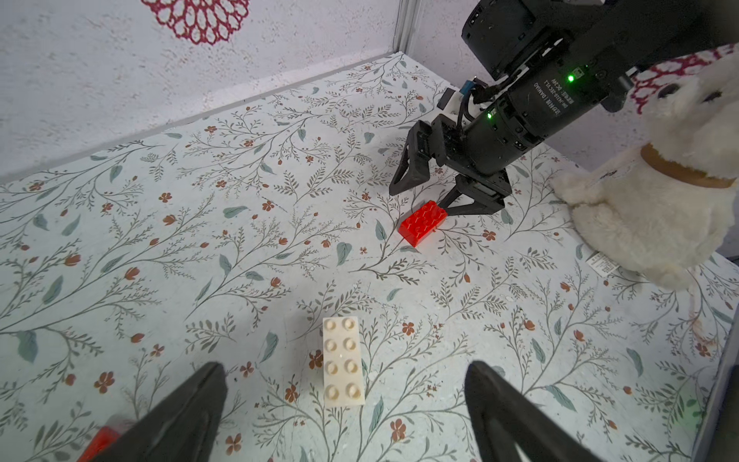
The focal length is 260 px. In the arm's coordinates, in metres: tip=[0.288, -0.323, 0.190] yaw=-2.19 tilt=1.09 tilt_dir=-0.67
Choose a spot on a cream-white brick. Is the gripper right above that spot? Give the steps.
Cream-white brick: pixel (344, 362)
Spot straight below the gripper: (337, 402)
Offset right in the image ≈ 0.004 m
Offset up in the image ≈ 0.026 m
Image right, in the arm's axes = (cos(yaw), sin(yaw)) = (cos(-2.19), sin(-2.19)) = (-0.580, -0.814)
Image up, in the arm's axes = (-sin(yaw), cos(yaw)) = (0.814, -0.580)
Move = offset right * image right + offset up * image up = 0.004 * (-0.580, -0.814) + 0.026 * (0.814, -0.580) = (0.019, -0.018) m
Target = tip + move = (0.288, -0.323) + (0.019, -0.018) = (0.307, -0.341) m
Distance to move = sqrt(0.019^2 + (-0.018)^2) = 0.026 m
Lined up (within 0.02 m)? 0.026 >= 0.02, so no
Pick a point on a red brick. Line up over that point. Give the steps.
Red brick: pixel (422, 222)
Spot straight below the gripper: (337, 402)
Offset right in the image ≈ 0.109 m
Offset up in the image ≈ 0.192 m
Image right, in the arm's axes = (cos(yaw), sin(yaw)) = (cos(-2.19), sin(-2.19)) = (-0.580, -0.814)
Image up, in the arm's axes = (-sin(yaw), cos(yaw)) = (0.814, -0.580)
Move = offset right * image right + offset up * image up = 0.109 * (-0.580, -0.814) + 0.192 * (0.814, -0.580) = (0.093, -0.200) m
Target = tip + move = (0.288, -0.323) + (0.093, -0.200) = (0.381, -0.523) m
Distance to move = sqrt(0.093^2 + (-0.200)^2) = 0.221 m
Lined up to begin with (within 0.02 m)? 0.221 >= 0.02, so no
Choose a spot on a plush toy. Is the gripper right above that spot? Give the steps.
Plush toy: pixel (647, 216)
Spot straight below the gripper: (337, 402)
Offset right in the image ≈ 0.381 m
Offset up in the image ≈ 0.183 m
Image right, in the arm's axes = (cos(yaw), sin(yaw)) = (cos(-2.19), sin(-2.19)) = (-0.580, -0.814)
Image up, in the arm's axes = (-sin(yaw), cos(yaw)) = (0.814, -0.580)
Move = offset right * image right + offset up * image up = 0.381 * (-0.580, -0.814) + 0.183 * (0.814, -0.580) = (-0.072, -0.416) m
Target = tip + move = (0.288, -0.323) + (-0.072, -0.416) = (0.216, -0.739) m
Distance to move = sqrt((-0.072)^2 + (-0.416)^2) = 0.422 m
Lined up (within 0.02 m)? 0.422 >= 0.02, so no
